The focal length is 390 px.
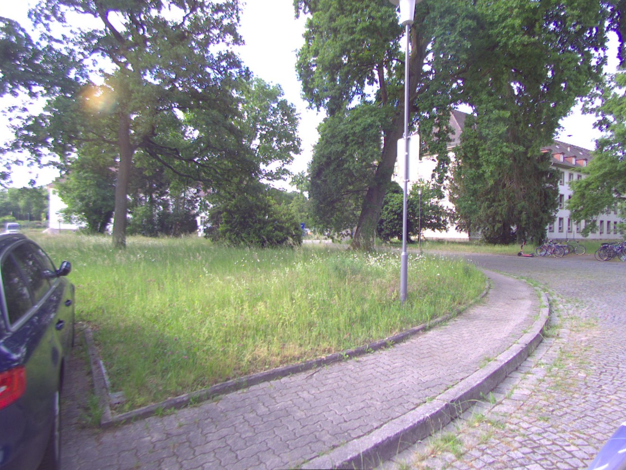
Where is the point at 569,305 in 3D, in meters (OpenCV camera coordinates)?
(5.63, 1.49, 8.41)

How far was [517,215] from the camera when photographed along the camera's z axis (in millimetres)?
31916

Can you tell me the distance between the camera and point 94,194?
39539 millimetres

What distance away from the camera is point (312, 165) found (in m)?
17.8

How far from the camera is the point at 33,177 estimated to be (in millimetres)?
15813

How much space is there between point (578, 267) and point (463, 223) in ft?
65.4

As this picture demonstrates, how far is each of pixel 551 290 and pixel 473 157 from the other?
6.24m

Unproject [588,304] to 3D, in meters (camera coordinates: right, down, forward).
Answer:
(5.94, 1.45, 8.24)

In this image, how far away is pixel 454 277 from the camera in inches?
367

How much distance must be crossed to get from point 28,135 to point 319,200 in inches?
513

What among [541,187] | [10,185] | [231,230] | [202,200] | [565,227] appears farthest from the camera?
[565,227]

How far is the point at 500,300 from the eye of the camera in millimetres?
8351

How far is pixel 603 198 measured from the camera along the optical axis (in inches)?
1518

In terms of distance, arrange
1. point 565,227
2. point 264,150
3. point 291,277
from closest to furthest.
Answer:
point 291,277 → point 264,150 → point 565,227

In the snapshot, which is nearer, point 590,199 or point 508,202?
point 508,202

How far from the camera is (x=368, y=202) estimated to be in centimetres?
2011

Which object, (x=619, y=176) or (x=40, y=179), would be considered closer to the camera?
(x=40, y=179)

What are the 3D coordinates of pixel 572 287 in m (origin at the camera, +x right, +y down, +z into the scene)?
(7.53, 1.46, 11.08)

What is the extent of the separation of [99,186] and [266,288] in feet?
138

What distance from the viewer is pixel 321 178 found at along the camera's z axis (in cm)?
1820

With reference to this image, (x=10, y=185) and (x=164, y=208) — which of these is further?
(x=164, y=208)

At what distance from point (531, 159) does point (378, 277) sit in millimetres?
31101

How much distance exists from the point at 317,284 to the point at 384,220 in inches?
1341
